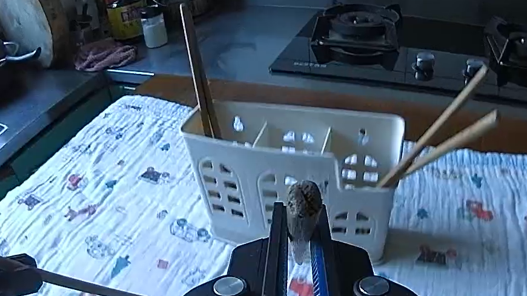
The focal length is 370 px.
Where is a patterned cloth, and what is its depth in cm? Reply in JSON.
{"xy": [481, 227], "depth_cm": 38.2}
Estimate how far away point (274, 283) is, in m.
0.080
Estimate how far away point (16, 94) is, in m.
0.792
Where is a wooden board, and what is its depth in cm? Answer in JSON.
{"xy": [30, 11], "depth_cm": 77.6}
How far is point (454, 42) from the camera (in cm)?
87.9
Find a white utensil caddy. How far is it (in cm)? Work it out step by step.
Position in the image: (246, 186)
Endpoints: (192, 162), (394, 189)
Size in the image = sqrt((394 - 192)^2 + (189 - 162)^2) = 204 px
Real size ≈ 18.4 cm
Distance from the camera = focal length * real size / size in the image = 370 * 18.4 / 204 = 33.4 cm
